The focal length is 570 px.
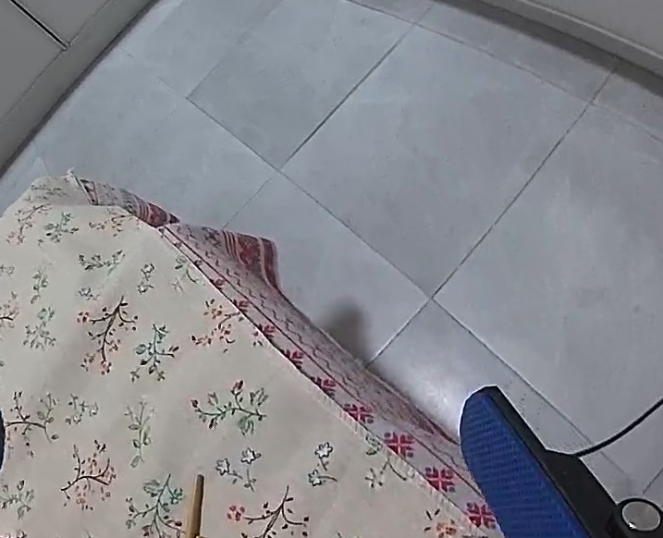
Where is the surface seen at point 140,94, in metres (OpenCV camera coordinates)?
(-0.365, -0.339, 1.024)

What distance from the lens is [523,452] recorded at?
3.69 inches

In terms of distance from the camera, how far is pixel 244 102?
87.2 centimetres

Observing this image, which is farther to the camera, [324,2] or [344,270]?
[324,2]

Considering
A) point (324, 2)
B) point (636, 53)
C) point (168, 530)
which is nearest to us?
point (168, 530)

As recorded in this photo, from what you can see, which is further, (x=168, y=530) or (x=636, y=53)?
(x=636, y=53)

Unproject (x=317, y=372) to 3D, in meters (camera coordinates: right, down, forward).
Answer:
(-0.007, 0.060, 0.327)

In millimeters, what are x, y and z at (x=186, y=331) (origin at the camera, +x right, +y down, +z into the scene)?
(-97, 42, 373)

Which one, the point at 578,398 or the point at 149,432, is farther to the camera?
the point at 578,398

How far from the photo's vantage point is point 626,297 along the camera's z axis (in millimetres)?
506

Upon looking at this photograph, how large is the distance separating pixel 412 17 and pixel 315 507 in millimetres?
716

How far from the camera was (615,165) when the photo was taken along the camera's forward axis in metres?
0.560

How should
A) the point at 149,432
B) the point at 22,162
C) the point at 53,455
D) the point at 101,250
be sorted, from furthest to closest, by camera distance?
1. the point at 22,162
2. the point at 101,250
3. the point at 53,455
4. the point at 149,432

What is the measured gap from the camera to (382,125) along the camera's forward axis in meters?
0.727

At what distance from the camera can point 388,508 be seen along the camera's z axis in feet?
0.869

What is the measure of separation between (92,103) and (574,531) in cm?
122.6

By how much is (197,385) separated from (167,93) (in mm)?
782

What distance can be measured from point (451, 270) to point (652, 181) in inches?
9.62

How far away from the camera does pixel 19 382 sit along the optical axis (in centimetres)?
40.8

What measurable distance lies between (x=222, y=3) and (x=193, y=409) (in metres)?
0.938

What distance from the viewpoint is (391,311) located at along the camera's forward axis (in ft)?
2.024

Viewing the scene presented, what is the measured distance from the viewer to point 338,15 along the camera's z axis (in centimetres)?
86.0

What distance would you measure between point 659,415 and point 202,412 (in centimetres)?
40.3
